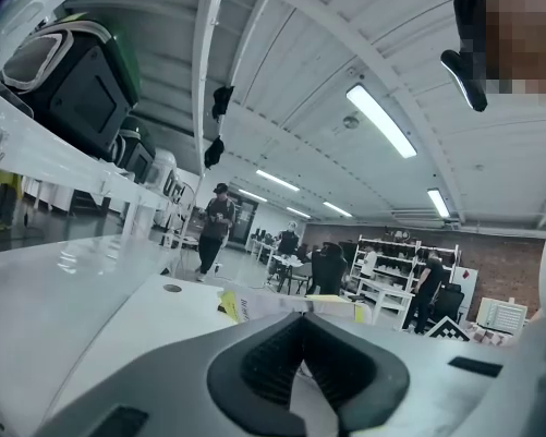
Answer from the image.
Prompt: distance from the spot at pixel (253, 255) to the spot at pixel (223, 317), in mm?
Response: approx 4182 mm

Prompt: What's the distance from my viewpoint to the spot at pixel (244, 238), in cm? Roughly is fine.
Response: Around 453 cm.

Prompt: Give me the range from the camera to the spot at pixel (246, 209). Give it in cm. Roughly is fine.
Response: 452 cm.

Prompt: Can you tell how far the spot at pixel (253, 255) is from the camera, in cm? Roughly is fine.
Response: Roughly 449 cm.

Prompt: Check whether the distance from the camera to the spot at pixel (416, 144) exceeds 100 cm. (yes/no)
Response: yes

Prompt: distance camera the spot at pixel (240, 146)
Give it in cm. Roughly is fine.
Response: Roughly 369 cm from the viewpoint.

